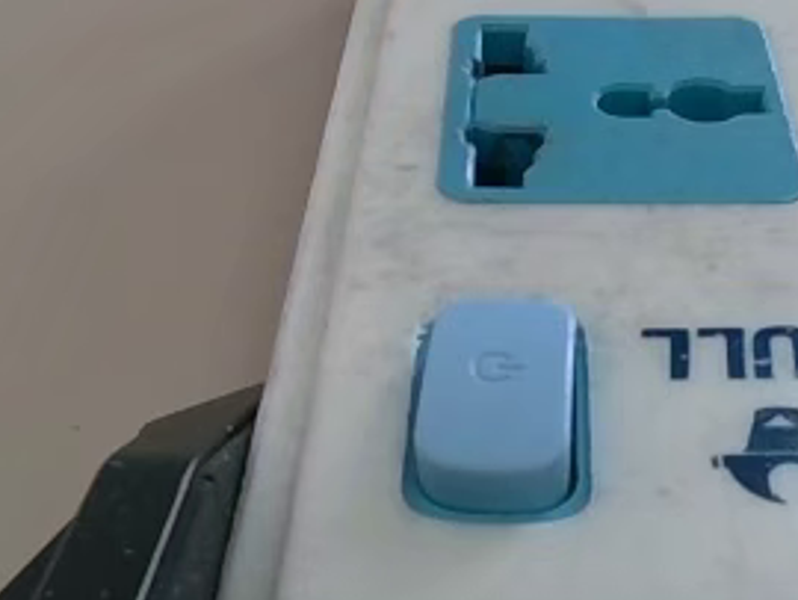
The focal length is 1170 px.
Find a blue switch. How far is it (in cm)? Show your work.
Pixel: (495, 444)
Edges: (415, 407), (577, 407)
Size in the image = 577 - 415 = 162 px
True size ≈ 1.1 cm
Depth = focal length × true size / size in the image = 1170 × 1.1 / 162 = 7.9 cm
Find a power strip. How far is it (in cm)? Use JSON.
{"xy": [645, 533], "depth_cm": 7.6}
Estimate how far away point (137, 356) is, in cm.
13.1
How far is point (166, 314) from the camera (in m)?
0.135
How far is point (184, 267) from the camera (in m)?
0.141
